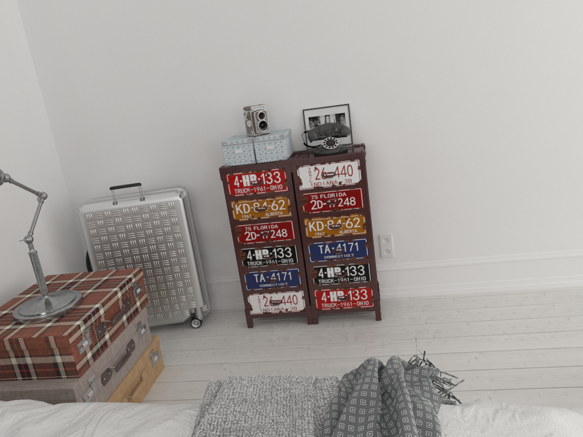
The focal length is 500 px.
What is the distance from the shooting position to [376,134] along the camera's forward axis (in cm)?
275

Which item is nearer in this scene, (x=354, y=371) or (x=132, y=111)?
(x=354, y=371)

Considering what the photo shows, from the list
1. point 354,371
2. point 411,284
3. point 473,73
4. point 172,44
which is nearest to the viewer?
point 354,371

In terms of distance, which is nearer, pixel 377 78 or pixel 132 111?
pixel 377 78

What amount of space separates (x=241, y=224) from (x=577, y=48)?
1903 millimetres

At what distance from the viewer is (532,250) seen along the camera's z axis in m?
2.81

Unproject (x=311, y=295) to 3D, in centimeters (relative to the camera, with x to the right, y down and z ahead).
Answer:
(11, 42, 277)

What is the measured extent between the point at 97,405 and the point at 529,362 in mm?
1771

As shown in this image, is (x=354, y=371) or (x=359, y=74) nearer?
(x=354, y=371)

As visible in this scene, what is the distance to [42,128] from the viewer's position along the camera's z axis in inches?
115

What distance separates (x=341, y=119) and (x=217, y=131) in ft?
2.32

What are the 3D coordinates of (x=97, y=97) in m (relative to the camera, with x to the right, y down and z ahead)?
(-1.12, -0.70, 2.91)

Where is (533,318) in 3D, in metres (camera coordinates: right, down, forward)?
(1.22, 0.51, 2.55)

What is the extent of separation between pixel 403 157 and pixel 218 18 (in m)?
1.24

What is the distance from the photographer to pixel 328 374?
7.67 feet

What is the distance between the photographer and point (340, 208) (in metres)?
2.60

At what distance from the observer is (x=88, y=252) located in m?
2.83

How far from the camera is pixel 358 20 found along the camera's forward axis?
2.59 m

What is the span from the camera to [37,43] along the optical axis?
2861 millimetres

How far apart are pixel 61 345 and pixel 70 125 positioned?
1581 millimetres

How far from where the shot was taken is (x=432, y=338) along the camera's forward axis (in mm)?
2509

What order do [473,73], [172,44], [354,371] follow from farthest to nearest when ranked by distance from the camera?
1. [172,44]
2. [473,73]
3. [354,371]

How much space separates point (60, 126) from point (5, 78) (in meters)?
0.40
